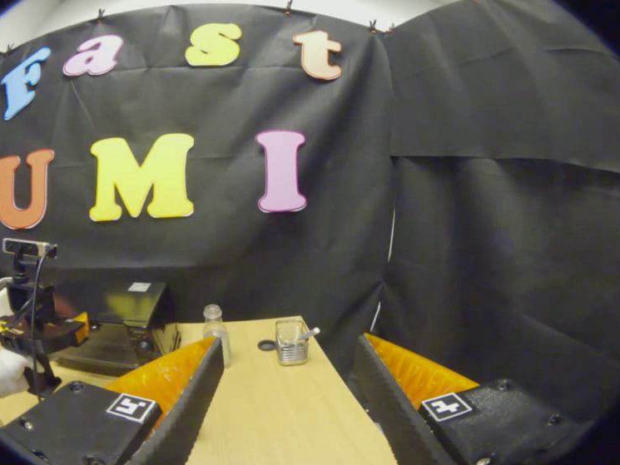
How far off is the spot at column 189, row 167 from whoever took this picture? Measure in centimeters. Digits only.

70.3

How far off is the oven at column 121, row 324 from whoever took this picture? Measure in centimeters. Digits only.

39.2

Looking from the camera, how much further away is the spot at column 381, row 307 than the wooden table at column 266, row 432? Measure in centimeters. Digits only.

67.7

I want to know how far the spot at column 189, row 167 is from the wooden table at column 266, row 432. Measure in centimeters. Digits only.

78.4

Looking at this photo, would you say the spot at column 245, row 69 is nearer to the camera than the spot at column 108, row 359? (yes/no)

No.

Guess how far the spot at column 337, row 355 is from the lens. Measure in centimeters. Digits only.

105.2

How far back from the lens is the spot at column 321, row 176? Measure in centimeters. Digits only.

85.0

